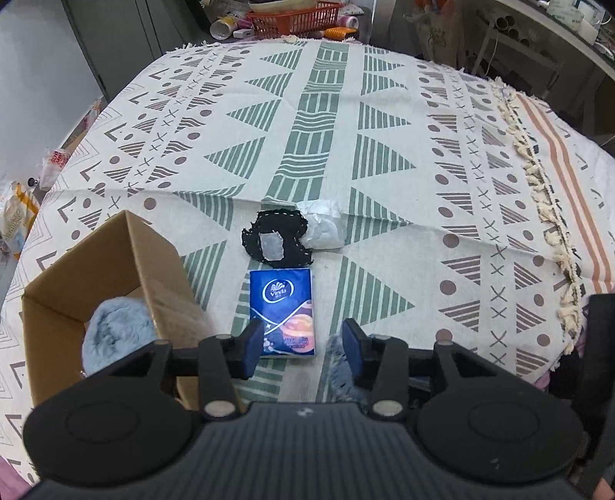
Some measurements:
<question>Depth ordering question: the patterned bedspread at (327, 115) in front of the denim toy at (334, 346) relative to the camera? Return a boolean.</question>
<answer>False</answer>
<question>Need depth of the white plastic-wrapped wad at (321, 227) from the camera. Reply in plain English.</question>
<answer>Looks like 23.5 centimetres.</answer>
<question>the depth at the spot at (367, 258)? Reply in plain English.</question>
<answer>It's roughly 25.4 centimetres from the lens.</answer>
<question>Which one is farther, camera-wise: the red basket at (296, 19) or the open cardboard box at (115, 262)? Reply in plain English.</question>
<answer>The red basket is the farther one.</answer>
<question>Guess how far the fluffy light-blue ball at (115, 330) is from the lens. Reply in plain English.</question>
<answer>17.0 centimetres.</answer>
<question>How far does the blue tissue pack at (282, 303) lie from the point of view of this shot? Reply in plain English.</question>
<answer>Looks like 22.0 centimetres.</answer>
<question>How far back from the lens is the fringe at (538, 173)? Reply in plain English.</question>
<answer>The camera is 30.2 centimetres from the fringe at (538, 173).</answer>
